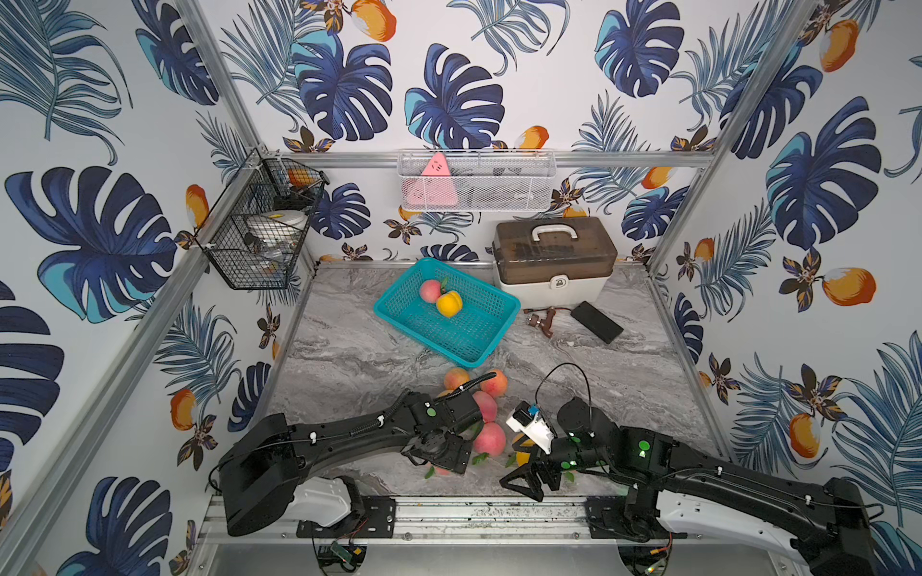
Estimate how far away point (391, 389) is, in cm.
95.5
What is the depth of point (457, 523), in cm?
76.2
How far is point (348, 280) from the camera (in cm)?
120.0
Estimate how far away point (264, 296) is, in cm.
100.5
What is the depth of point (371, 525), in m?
0.745
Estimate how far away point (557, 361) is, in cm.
100.7
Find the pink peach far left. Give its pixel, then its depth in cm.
(430, 290), 108.6 cm
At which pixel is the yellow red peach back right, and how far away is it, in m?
(450, 303), 1.053 m
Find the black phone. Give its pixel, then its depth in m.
(607, 330), 1.063 m
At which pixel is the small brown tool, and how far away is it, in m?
(534, 320), 1.056 m
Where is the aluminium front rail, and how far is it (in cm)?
(419, 522), 76.9 cm
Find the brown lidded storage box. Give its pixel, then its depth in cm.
(564, 264), 99.4 cm
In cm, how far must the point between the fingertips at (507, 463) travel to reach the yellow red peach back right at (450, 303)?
48.8
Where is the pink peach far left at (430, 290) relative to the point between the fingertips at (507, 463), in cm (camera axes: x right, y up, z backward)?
-18.8, 35.4, -38.5
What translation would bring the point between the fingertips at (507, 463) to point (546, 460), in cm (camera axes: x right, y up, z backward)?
5.8, 4.2, 8.1
